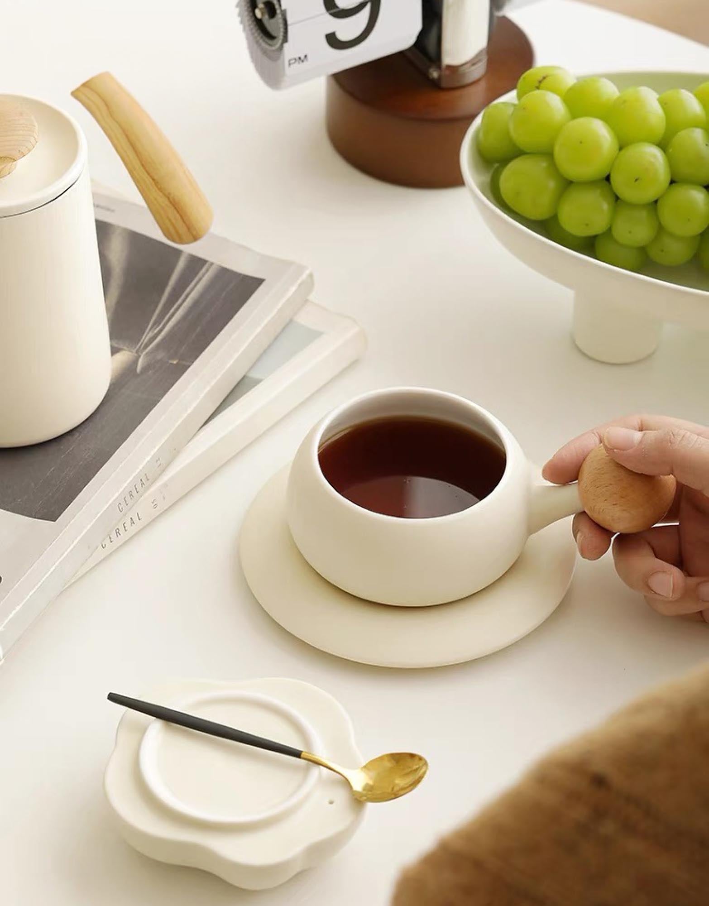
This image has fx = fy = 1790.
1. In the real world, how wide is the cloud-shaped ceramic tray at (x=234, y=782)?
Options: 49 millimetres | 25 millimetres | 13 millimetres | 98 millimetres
98 millimetres
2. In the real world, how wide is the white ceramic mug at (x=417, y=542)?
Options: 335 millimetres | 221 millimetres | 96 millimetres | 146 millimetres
96 millimetres
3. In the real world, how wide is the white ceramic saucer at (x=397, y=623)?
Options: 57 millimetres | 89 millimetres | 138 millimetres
138 millimetres
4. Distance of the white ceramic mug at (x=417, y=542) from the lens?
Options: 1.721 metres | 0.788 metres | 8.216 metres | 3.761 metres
0.788 metres
